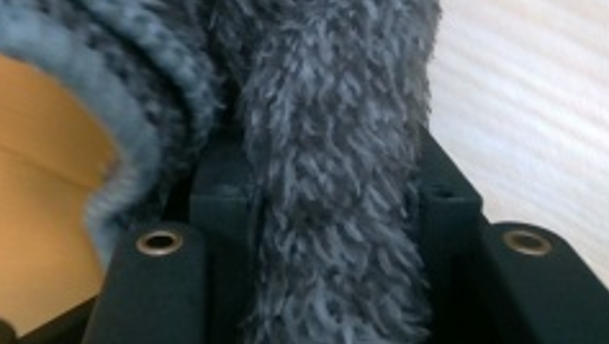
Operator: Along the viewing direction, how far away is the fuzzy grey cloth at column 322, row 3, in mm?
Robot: 84 mm
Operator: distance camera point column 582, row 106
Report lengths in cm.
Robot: 17.9 cm
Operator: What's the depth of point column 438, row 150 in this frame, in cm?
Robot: 9.3 cm
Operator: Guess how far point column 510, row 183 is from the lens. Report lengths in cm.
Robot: 17.0 cm
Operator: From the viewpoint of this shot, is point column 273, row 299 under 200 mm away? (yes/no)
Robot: yes
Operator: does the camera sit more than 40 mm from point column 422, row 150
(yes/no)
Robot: yes
